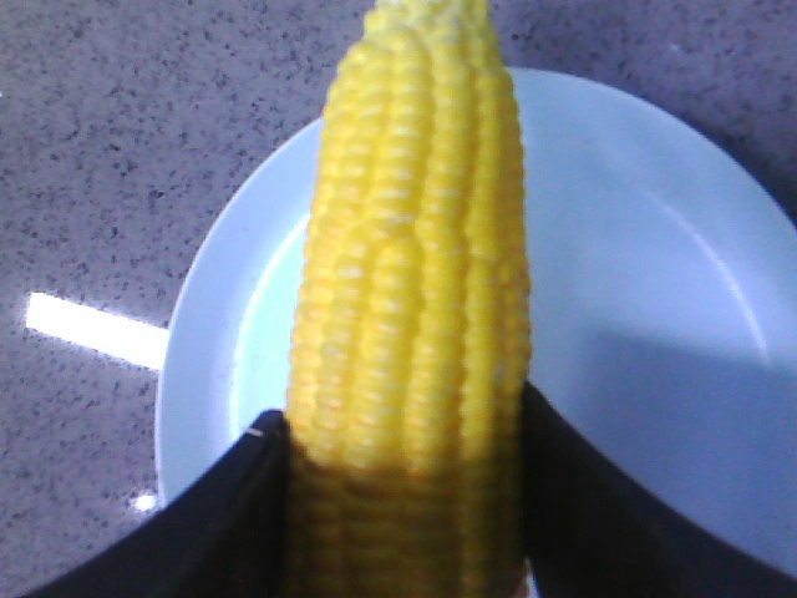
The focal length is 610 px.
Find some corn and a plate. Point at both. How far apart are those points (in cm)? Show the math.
Corn: at (411, 354), depth ≈ 9.3 cm
Plate: at (663, 252), depth ≈ 14.5 cm
Gap across the image ≈ 6.3 cm
Depth gap = 14.5 - 9.3 = 5.2 cm
Total distance = sqrt(gap across the image^2 + depth gap^2) = sqrt(6.3^2 + 5.2^2) = 8.2 cm
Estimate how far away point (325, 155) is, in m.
0.110
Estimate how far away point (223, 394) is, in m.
0.198
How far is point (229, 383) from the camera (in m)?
0.198
